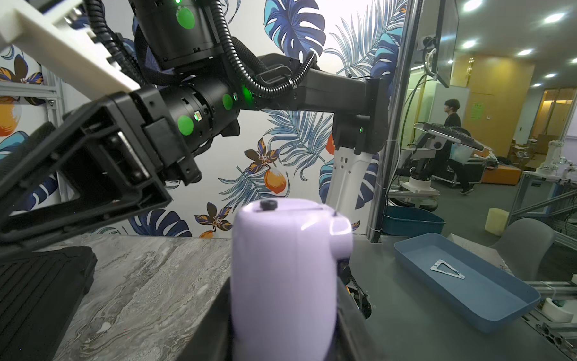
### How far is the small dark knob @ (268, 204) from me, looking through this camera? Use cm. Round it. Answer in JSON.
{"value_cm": 8}

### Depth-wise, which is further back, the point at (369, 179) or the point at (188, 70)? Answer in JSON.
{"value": "point at (369, 179)"}

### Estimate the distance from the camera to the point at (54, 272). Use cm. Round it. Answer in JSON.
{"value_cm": 41}

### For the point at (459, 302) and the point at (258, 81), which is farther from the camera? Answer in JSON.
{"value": "point at (459, 302)"}

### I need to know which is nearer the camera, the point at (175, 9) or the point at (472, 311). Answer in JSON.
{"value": "point at (175, 9)"}

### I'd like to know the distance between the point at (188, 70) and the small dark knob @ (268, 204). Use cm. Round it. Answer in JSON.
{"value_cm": 17}

